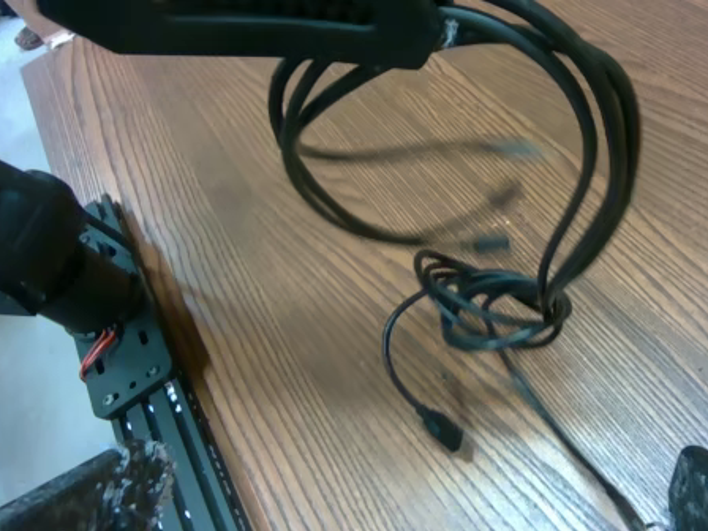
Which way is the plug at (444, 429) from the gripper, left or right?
right
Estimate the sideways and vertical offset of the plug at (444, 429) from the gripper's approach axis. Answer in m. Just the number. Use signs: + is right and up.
0.013, -0.164
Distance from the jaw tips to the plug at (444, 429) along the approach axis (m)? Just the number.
0.203
